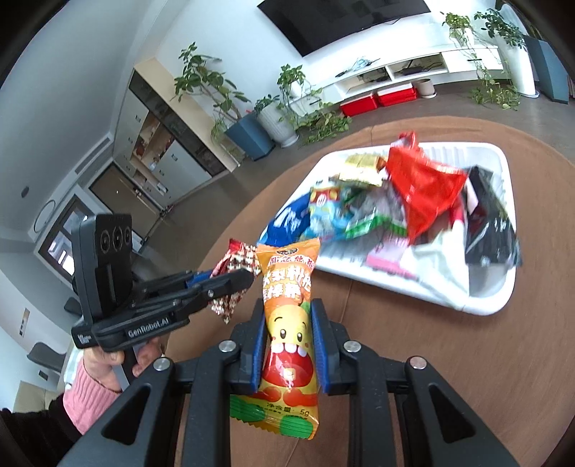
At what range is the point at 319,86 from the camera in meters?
1.506

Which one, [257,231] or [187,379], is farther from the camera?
[257,231]

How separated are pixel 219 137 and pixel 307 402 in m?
2.936

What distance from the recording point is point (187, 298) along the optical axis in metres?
0.153

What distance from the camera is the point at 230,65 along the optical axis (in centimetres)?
167.0

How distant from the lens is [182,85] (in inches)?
63.62

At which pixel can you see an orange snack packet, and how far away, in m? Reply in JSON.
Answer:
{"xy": [291, 323], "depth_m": 0.102}

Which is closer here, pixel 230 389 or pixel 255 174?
pixel 230 389

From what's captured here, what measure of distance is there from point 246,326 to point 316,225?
0.139m

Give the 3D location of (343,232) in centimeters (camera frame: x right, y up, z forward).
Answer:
(4.8, 1.5, 19.3)

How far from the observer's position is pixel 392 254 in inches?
6.39

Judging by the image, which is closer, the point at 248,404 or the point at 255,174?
the point at 248,404

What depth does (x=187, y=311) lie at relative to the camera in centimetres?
15.0

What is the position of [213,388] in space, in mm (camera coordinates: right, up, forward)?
(-24, -44, 56)

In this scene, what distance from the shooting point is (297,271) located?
0.128 metres

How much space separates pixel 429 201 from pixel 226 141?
9.443 feet

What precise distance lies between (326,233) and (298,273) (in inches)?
3.60

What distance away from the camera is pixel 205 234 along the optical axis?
1960 mm
